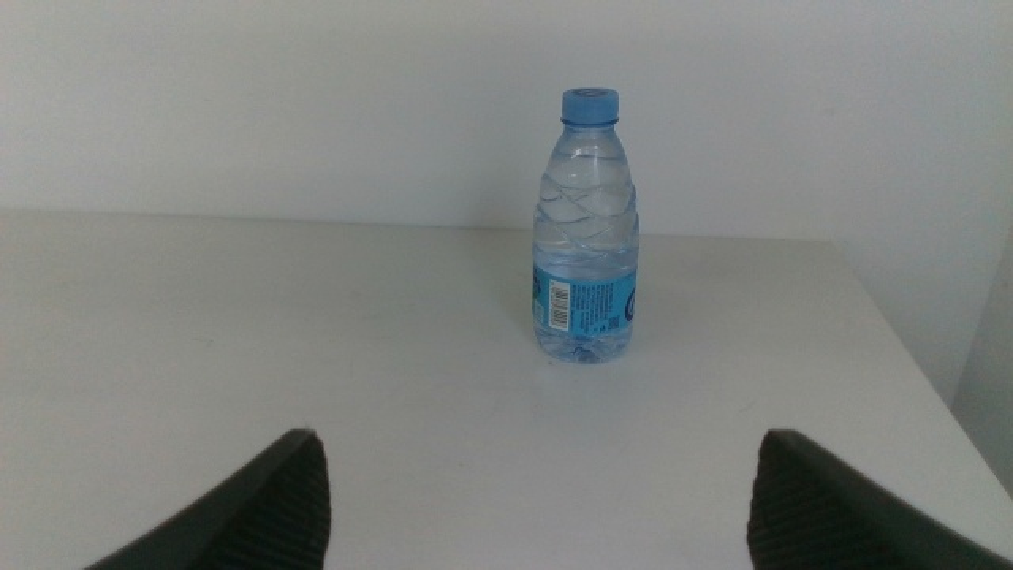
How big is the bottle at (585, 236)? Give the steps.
True size: about 16.3 cm
Edge pixels: (585, 89), (585, 361)
Size in the image = 361 - 89 = 272 px
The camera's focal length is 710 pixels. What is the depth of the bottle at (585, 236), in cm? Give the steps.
Depth = focal length * true size / size in the image = 710 * 16.3 / 272 = 42.5 cm
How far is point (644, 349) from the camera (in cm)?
46.5
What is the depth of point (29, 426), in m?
0.399
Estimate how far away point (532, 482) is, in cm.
35.5
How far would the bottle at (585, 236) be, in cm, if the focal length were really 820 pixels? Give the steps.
Depth = focal length * true size / size in the image = 820 * 16.3 / 272 = 49.1 cm
